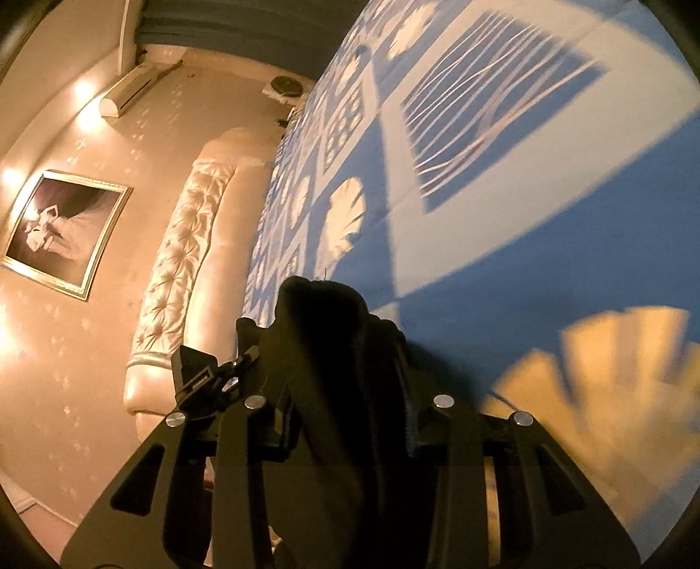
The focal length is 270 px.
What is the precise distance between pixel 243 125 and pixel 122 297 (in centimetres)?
168.5

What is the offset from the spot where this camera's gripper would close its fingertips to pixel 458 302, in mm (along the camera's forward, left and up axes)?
(6, -57, 26)

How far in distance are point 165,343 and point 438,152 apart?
4.421 feet

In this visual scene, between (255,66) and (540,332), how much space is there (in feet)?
10.82

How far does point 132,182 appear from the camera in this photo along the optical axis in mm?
1408

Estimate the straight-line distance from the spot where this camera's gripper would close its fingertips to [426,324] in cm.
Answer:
5.3

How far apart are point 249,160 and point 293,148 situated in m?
0.57

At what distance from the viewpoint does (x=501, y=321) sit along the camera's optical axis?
0.356ft

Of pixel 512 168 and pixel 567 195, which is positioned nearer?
pixel 567 195

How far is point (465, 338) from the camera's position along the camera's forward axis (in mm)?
126

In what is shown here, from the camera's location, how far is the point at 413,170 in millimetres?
201

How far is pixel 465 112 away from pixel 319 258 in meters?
0.27

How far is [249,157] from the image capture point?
1527mm

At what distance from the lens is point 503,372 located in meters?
0.10

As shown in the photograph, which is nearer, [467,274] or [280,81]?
[467,274]

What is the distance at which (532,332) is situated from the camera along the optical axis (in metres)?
0.09

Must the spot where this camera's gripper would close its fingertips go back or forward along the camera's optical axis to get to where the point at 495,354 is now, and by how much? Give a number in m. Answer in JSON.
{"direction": "back", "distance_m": 0.022}

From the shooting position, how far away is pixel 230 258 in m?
1.28

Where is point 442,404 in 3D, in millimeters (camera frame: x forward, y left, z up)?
(76, -30, -39)

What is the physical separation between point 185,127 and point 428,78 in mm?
2423

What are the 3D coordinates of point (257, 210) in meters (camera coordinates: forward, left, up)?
(1.424, 0.522, 0.411)

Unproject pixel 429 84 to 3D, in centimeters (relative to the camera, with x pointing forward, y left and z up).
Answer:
(19.9, -7.7, 19.2)

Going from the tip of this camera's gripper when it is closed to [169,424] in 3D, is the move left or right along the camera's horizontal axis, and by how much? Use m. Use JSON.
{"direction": "left", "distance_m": 0.058}

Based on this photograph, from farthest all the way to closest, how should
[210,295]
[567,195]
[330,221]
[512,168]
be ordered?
1. [210,295]
2. [330,221]
3. [512,168]
4. [567,195]

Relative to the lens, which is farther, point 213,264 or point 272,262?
point 213,264

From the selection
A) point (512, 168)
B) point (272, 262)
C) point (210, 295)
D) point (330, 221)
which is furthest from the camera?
point (210, 295)

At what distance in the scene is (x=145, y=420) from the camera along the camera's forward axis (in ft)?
2.97
